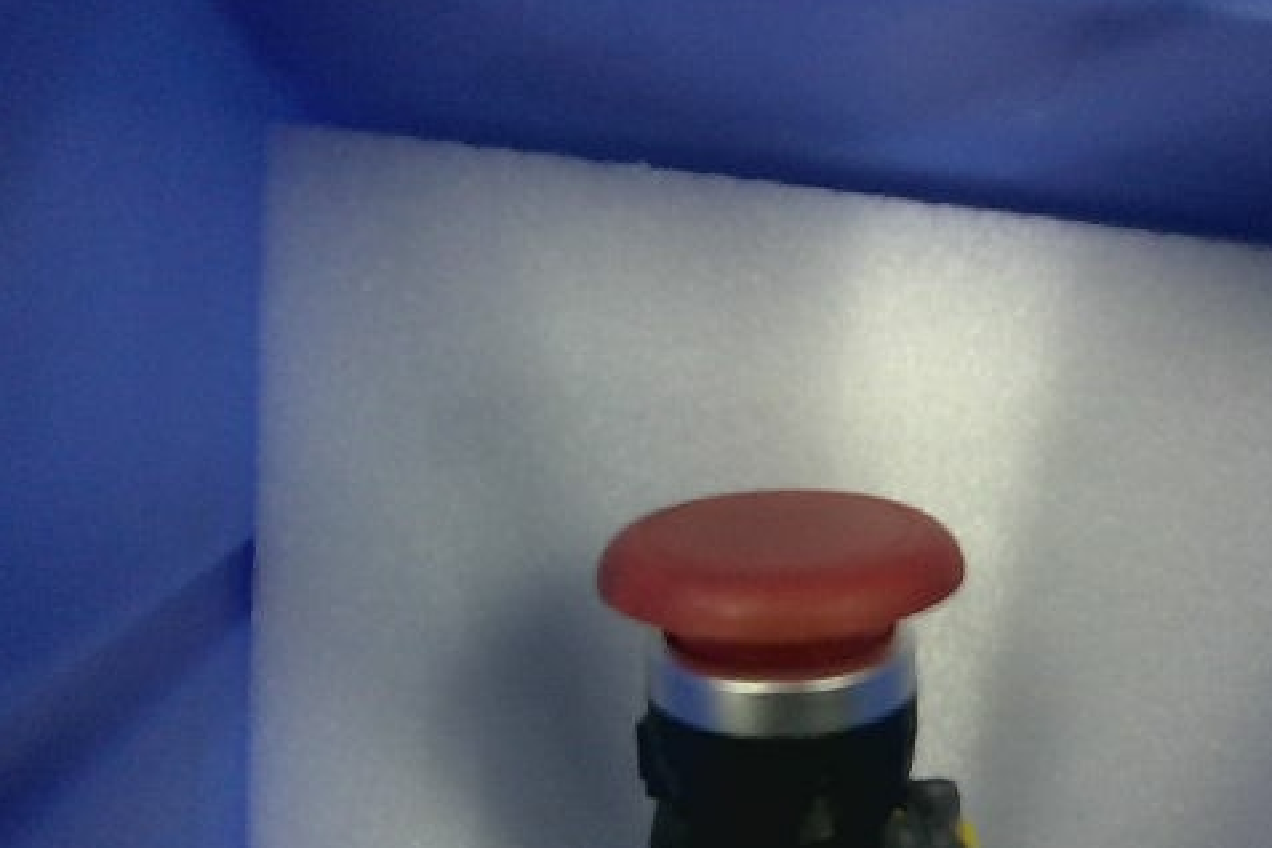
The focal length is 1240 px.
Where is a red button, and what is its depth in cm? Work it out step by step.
Pixel: (761, 582)
Endpoints: (601, 582), (958, 582)
Apparent size = 958 − 601 = 357 px
Real size ≈ 4.0 cm
Distance from the camera = focal length × real size / apparent size = 1240 × 4.0 / 357 = 13.9 cm
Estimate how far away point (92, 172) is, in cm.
11.1
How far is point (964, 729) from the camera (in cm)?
16.4
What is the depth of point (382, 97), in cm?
14.2
